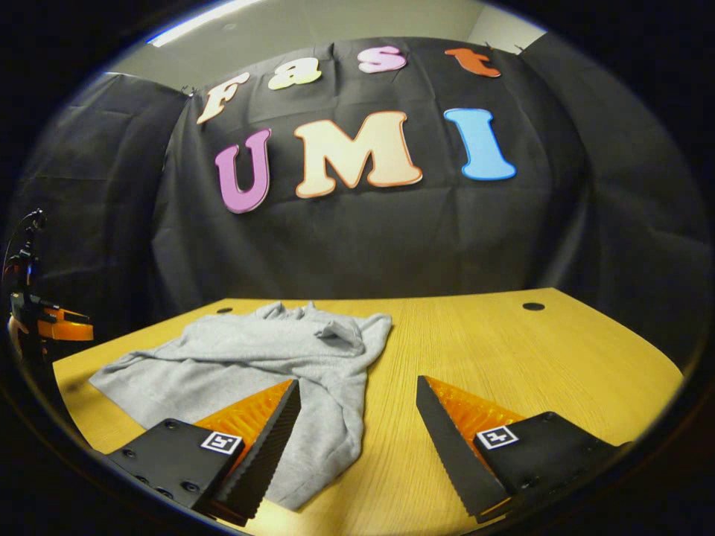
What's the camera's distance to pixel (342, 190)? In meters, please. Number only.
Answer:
0.69
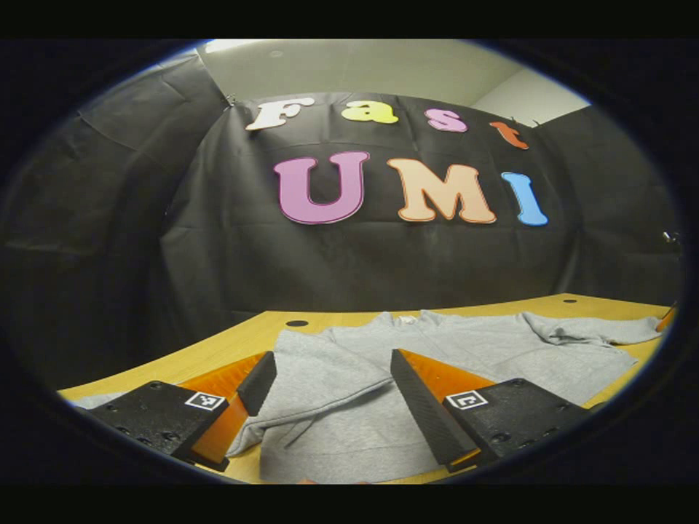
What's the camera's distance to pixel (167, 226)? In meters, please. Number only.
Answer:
0.62
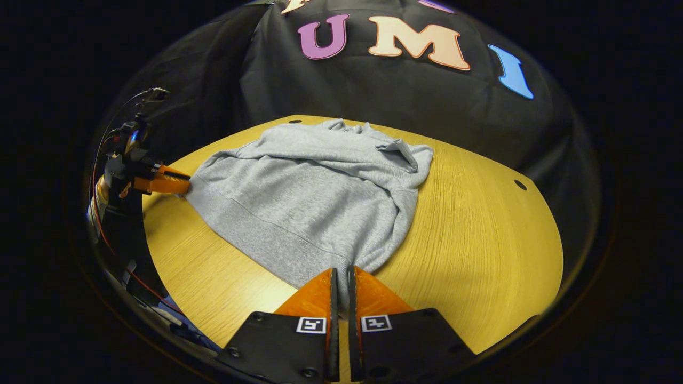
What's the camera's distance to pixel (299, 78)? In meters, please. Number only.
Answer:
0.62
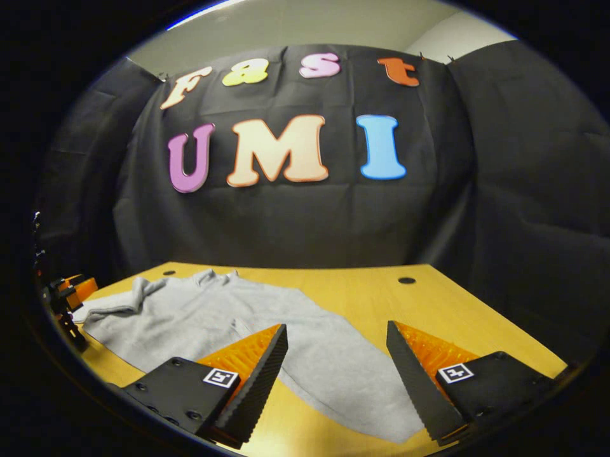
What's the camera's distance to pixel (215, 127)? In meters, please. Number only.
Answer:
0.74
